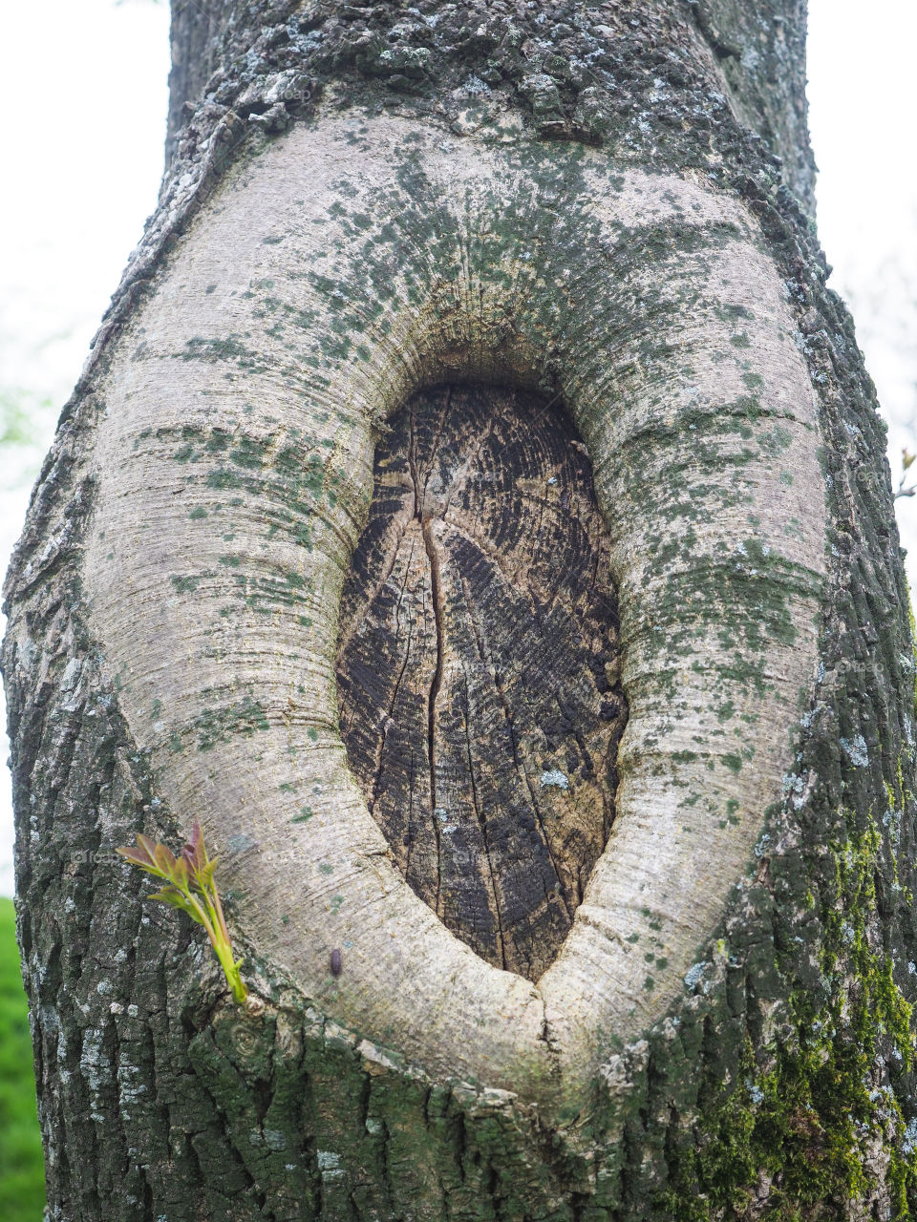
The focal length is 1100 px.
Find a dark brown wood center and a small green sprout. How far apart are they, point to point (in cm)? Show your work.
Dark brown wood center: pixel (484, 664), depth ~ 38.8 cm
Small green sprout: pixel (191, 894), depth ~ 30.8 cm
Offset in the image plane ~ 10.3 cm
Depth offset = 38.8 - 30.8 = 8.0 cm
Distance = sqrt(offset in the image plane**2 + depth offset**2) = sqrt(10.3**2 + 8.0**2) = 13.0 cm
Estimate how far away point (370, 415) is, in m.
0.394
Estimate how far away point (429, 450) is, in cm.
42.0
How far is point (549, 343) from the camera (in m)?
0.403
